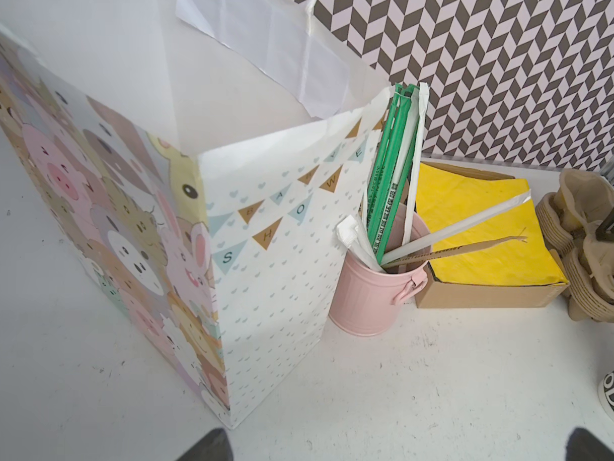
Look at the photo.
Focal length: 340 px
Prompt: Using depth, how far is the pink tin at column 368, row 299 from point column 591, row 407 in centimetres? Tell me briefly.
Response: Roughly 31.1 centimeters in a straight line.

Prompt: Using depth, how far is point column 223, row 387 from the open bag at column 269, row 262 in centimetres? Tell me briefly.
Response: Roughly 11.5 centimeters in a straight line.

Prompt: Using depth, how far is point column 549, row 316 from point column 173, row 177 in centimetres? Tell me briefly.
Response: Roughly 49.8 centimeters in a straight line.

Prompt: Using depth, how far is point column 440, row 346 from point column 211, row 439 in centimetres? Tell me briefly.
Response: Roughly 33.4 centimeters in a straight line.

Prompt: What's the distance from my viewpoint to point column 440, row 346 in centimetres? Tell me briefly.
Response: It's about 37.3 centimeters away.

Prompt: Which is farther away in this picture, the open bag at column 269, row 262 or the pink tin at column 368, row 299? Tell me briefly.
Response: It would be the pink tin.

